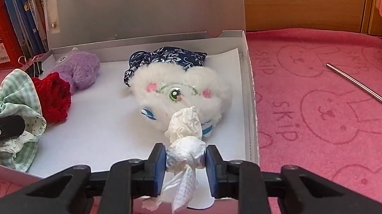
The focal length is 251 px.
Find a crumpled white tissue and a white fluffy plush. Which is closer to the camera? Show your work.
Crumpled white tissue: at (185, 141), depth: about 14.2 cm
White fluffy plush: at (184, 91), depth: about 21.0 cm
Depths: 14.2 < 21.0
Closer: crumpled white tissue
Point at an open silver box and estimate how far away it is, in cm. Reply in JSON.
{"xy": [249, 91], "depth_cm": 21.5}
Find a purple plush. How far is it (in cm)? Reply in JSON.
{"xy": [79, 69], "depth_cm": 29.5}
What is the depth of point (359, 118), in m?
0.202
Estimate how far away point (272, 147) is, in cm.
19.8
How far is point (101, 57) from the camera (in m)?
0.346
